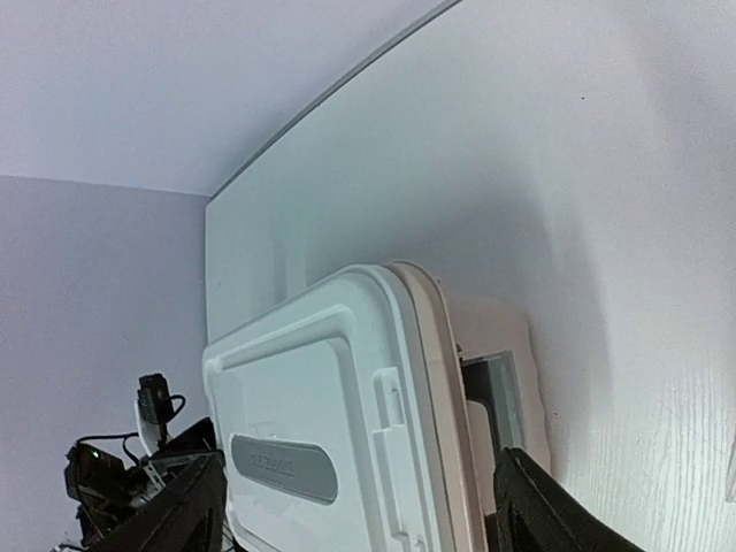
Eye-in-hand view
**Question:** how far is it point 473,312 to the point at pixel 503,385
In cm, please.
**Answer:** 6.3 cm

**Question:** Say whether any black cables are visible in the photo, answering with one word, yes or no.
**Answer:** Yes

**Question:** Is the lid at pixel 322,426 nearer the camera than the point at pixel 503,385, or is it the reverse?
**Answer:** the point at pixel 503,385

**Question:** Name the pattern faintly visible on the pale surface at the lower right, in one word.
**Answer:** Woodgrain

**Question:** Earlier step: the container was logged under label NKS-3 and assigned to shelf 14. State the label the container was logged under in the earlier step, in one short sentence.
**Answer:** The container was logged under label NKS-3.

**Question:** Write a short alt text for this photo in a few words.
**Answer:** White-lidded container between black gripper fingers

